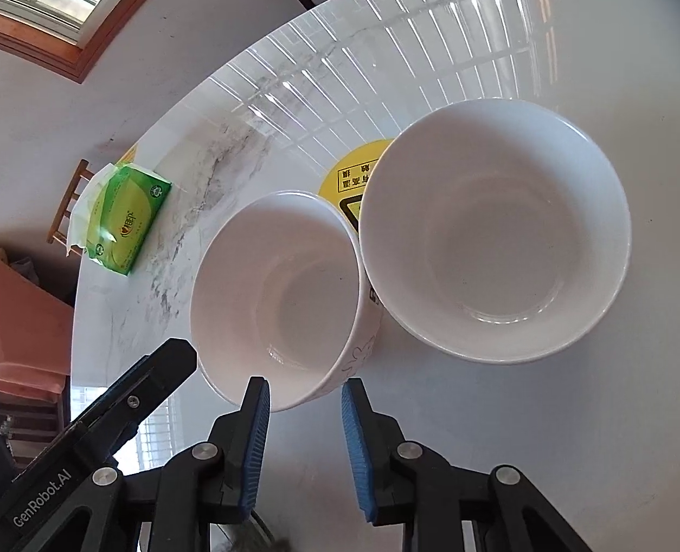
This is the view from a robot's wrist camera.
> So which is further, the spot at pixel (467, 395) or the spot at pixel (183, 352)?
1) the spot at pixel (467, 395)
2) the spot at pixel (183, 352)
1
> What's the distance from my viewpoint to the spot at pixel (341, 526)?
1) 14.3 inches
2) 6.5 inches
2
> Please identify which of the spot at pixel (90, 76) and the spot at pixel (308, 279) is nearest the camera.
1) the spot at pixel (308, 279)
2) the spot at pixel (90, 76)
1
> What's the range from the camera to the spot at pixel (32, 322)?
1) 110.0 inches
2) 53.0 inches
2
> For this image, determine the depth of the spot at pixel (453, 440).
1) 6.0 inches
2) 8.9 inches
1
